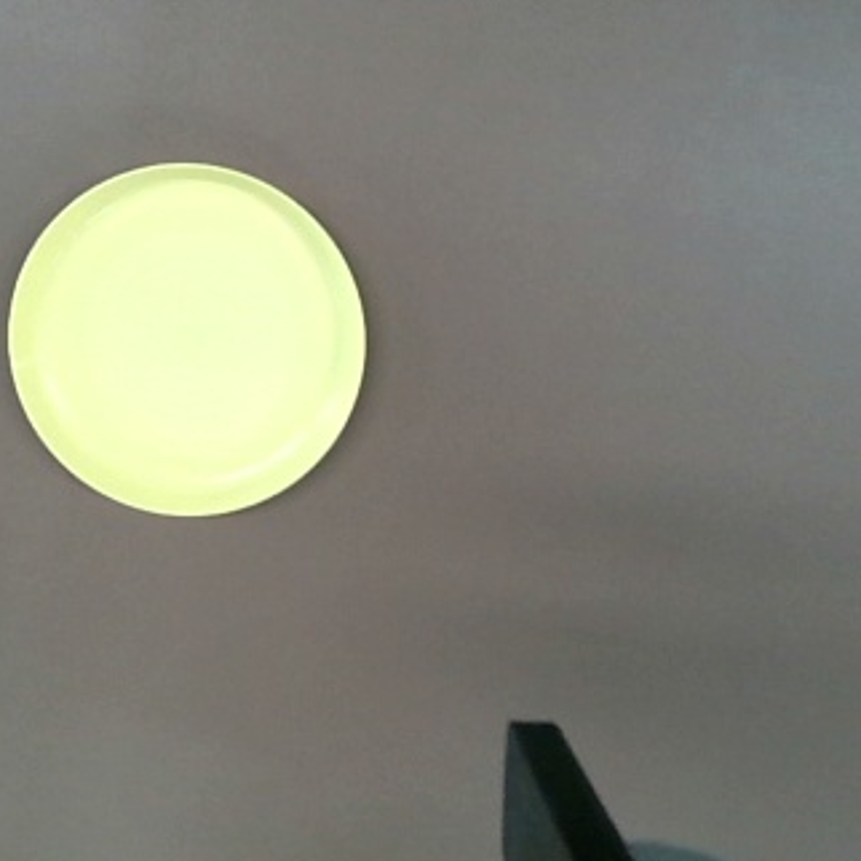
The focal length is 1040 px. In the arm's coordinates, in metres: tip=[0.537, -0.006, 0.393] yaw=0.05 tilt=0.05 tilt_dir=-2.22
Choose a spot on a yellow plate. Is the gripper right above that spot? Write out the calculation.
Yellow plate: pixel (185, 306)
Where the gripper would land: (277, 367)
Error right in the picture: about -0.047 m
Error up in the picture: about 0.033 m
Picture right, in the arm's axes = (cos(yaw), sin(yaw)) = (cos(0.05), sin(0.05)) = (0.999, 0.050)
Picture up, in the arm's axes = (-sin(yaw), cos(yaw)) = (-0.050, 0.999)
Move = error right * picture right + error up * picture up = -0.047 * (0.999, 0.050) + 0.033 * (-0.050, 0.999) = (-0.049, 0.031) m
New position = tip + move = (0.537, -0.006) + (-0.049, 0.031) = (0.488, 0.025) m
Distance to move = sqrt((-0.049)^2 + 0.031^2) = 0.058 m
Lined up (within 0.02 m)? 0.058 >= 0.02, so no
